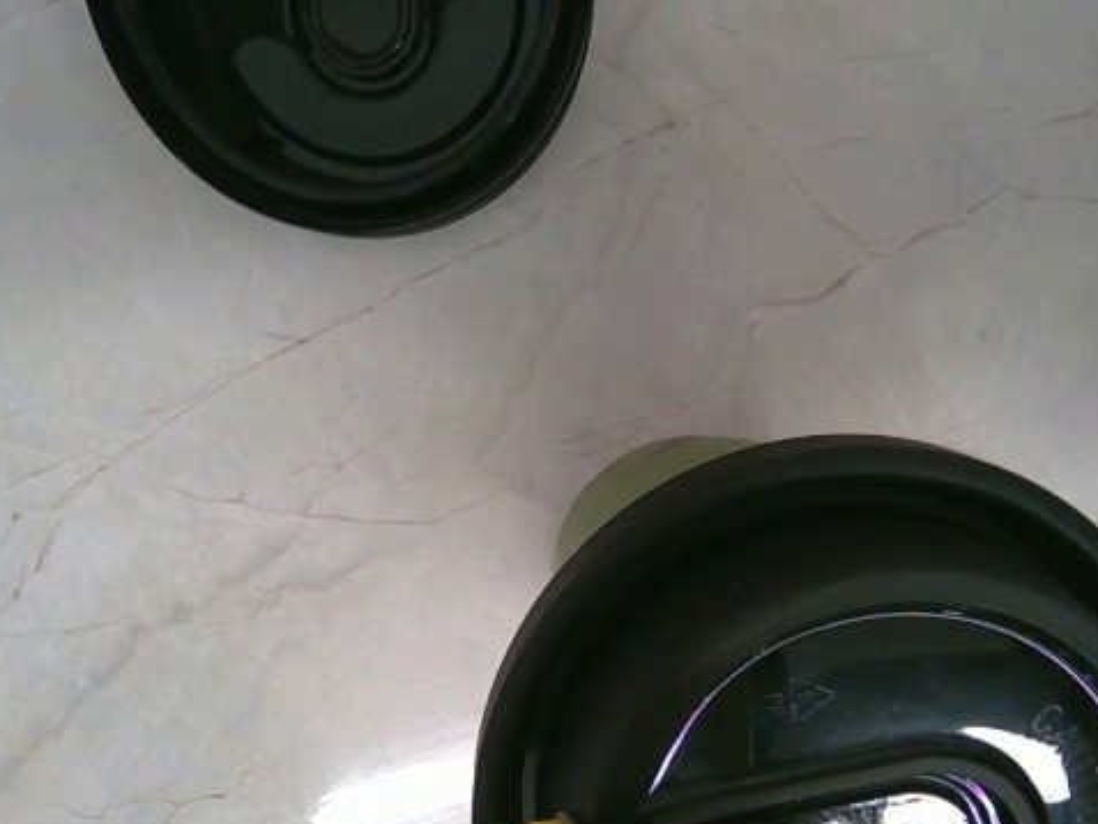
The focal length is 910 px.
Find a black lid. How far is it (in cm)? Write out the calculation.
Pixel: (348, 113)
Edges: (143, 113), (562, 113)
Size in the image = 562 - 143 = 419 px
Real size ≈ 7.7 cm
Depth = focal length × real size / size in the image = 910 × 7.7 / 419 = 16.7 cm
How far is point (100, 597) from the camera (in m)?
0.211
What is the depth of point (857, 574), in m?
0.088
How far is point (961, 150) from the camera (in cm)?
21.1
